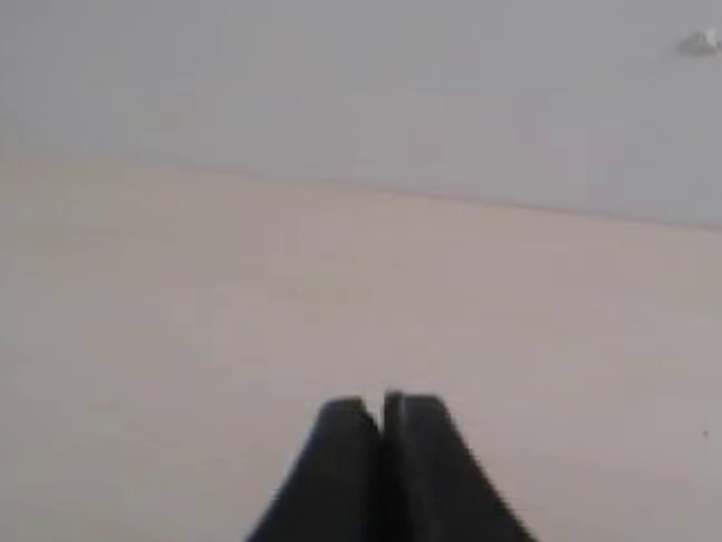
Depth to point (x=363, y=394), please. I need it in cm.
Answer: 51 centimeters
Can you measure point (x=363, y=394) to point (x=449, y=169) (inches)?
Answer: 9 inches
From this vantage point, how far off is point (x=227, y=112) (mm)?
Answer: 687 millimeters
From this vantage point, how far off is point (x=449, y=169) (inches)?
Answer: 27 inches
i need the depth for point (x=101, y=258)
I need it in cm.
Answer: 60 centimeters
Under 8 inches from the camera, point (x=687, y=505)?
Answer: no
